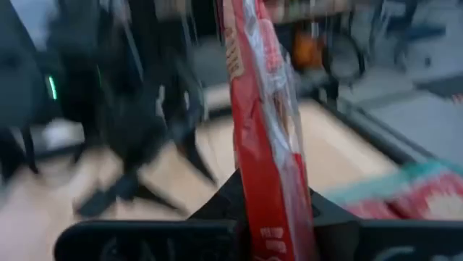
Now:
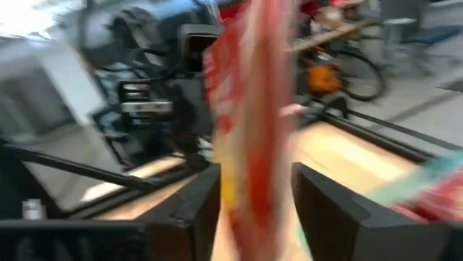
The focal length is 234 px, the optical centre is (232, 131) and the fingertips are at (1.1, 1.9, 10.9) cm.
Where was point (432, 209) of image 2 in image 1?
[406, 208]
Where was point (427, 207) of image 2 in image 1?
[401, 206]
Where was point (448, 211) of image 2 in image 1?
[420, 211]
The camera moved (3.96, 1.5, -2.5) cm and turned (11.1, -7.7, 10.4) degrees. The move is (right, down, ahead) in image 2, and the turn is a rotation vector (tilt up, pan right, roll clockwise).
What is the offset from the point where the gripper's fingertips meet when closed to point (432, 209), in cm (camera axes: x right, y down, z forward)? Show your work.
Match in image 1: (406, 208)
Lens distortion: small
Corrected for the turn = (406, 208) rotated by (-11.1, 7.7, -10.4) degrees = (497, 232)
Shift in x = 497 - 432 = 65 px
Pixels from centre = 497 - 232 = 265 px
Depth = (focal length * move right - pixels from centre * move ahead) / shift = (234 * 3.96 - 265 * (-2.5)) / 65 = (926.64 - (-662.5)) / 65 = 1589.14 / 65 = 24.4 cm
Right of the camera ≈ 21.1 cm
Down from the camera ≈ 8.2 cm
From the fingertips = (right, down, depth) - fingertips = (21.1, 8.2, 24.4) - (1.1, 1.9, 10.9) = (20.0, 6.3, 13.5) cm
Between the fingers? no
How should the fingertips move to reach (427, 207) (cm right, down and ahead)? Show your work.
Match in image 1: (401, 206)
Lens distortion: small
Corrected for the turn = (401, 206) rotated by (-11.1, 7.7, -10.4) degrees = (489, 230)
Shift in x = 489 - 427 = 62 px
Pixels from centre = 489 - 232 = 257 px
Depth = (focal length * move right - pixels from centre * move ahead) / shift = (234 * 3.96 - 257 * (-2.5)) / 62 = (926.64 - (-642.5)) / 62 = 1569.14 / 62 = 25.3 cm
Right of the camera ≈ 21.3 cm
Down from the camera ≈ 8.3 cm
From the fingertips = (right, down, depth) - fingertips = (21.3, 8.3, 25.3) - (1.1, 1.9, 10.9) = (20.2, 6.4, 14.4) cm
Between the fingers? no
